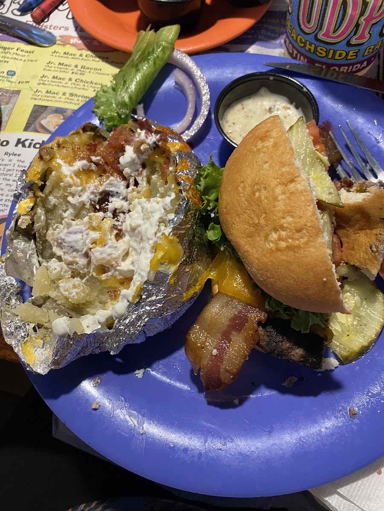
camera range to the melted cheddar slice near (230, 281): 24.4 centimetres
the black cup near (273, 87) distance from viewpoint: 29.7 centimetres
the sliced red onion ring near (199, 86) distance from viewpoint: 30.8 centimetres
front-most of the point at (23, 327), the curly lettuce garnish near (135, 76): The point at (23, 327)
